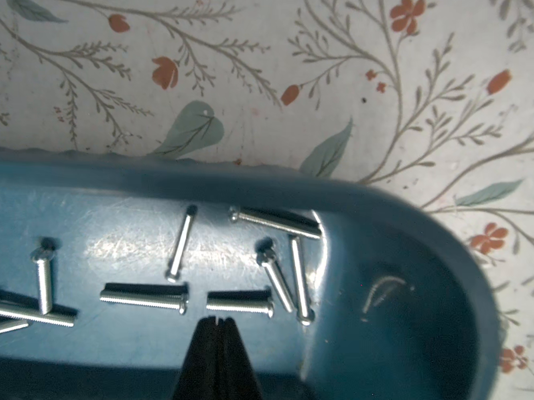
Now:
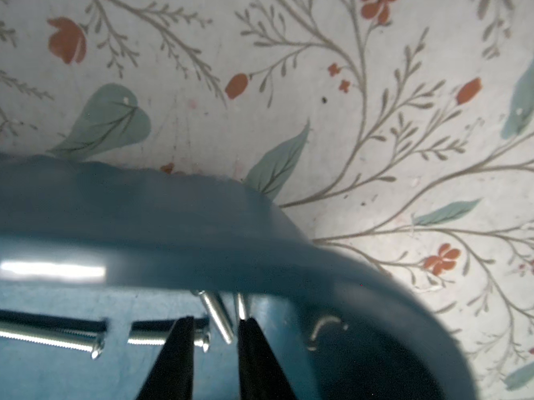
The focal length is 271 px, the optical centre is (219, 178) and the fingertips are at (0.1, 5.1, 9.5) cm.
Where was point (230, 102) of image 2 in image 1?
[285, 107]
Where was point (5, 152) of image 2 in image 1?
[119, 153]
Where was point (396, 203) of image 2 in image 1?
[437, 185]
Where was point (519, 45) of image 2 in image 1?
out of view
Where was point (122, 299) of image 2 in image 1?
[201, 270]
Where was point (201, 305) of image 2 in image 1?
[265, 276]
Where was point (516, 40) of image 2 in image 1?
out of view
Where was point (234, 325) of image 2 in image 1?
[293, 295]
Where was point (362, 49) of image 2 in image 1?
[395, 56]
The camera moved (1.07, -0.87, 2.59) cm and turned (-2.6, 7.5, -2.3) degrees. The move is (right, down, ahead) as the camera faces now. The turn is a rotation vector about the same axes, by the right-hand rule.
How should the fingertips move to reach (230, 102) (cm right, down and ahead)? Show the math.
Match in image 1: (285, 107)
Lens distortion: small
Corrected for the turn = (285, 107) rotated by (2.6, -7.5, 2.3) degrees = (252, 98)
Disparity in x = 252 - 230 = 22 px
Pixels from centre = 252 - 219 = 33 px
Depth = (focal length · move right - pixels from centre · move ahead) / disparity = (271 · 1.07 - 33 · 2.59) / 22 = (289.97 - 85.47) / 22 = 204.5 / 22 = 9.3 cm
Right of the camera ≈ 0.4 cm
Down from the camera ≈ -2.4 cm
Offset = (right, down, depth) - fingertips = (0.4, -2.4, 9.3) - (0.1, 5.1, 9.5) = (0.3, -7.5, -0.2) cm
Would the fingertips close on that exact spot? no
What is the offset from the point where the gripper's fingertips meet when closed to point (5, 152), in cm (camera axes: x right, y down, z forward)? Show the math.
Match in image 1: (119, 153)
Lens distortion: small
Corrected for the turn = (119, 153) rotated by (2.6, -7.5, 2.3) degrees = (77, 134)
Disparity in x = 77 - 5 = 72 px
Pixels from centre = 77 - 219 = -142 px
Depth = (focal length · move right - pixels from centre · move ahead) / disparity = (271 · 1.07 - (-142) · 2.59) / 72 = (289.97 - (-367.78)) / 72 = 657.75 / 72 = 9.1 cm
Right of the camera = (x - centre x) · depth / focal length = (5 - 219) · 9.1 / 271 = -7.2 cm
Down from the camera = (y - centre y) · depth / focal length = (152 - 178) · 9.1 / 271 = -0.9 cm
Offset = (right, down, depth) - fingertips = (-7.2, -0.9, 9.1) - (0.1, 5.1, 9.5) = (-7.3, -6.0, -0.4) cm
Would the fingertips close on that exact spot? no
